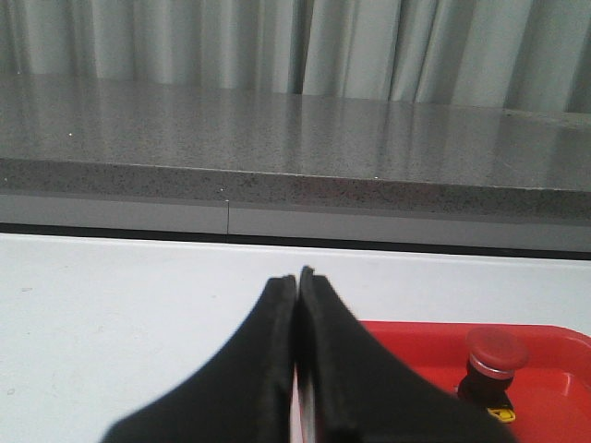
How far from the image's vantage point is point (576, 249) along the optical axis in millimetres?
602

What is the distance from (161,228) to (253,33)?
26.47 inches

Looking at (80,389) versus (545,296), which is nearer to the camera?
(80,389)

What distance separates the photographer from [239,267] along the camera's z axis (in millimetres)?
522

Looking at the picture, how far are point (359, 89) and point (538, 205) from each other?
64.1 cm

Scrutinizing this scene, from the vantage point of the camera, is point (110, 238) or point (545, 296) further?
point (110, 238)

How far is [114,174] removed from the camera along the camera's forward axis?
53.7cm

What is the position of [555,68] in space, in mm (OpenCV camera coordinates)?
(667, -341, 1175)

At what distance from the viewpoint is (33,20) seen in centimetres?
103.3

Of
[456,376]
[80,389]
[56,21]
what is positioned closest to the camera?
[80,389]

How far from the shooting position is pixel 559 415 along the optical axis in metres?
0.354

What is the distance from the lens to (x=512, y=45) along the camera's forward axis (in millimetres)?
1122

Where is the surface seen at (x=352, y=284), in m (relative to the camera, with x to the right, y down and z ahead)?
(0.063, 0.094, 0.507)

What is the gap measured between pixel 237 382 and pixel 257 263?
0.468 metres

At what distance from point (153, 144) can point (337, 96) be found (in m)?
0.631

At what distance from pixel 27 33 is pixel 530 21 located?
1.213m

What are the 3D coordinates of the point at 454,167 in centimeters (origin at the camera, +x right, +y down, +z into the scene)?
(21.5, -4.6, 61.8)

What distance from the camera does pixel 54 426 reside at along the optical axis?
31.2 centimetres

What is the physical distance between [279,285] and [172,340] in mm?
321

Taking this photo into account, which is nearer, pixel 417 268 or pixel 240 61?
pixel 417 268

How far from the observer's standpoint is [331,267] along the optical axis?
538 millimetres

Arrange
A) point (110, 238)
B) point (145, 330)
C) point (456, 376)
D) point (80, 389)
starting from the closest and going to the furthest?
point (80, 389) < point (456, 376) < point (145, 330) < point (110, 238)

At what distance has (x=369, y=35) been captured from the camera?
3.520ft
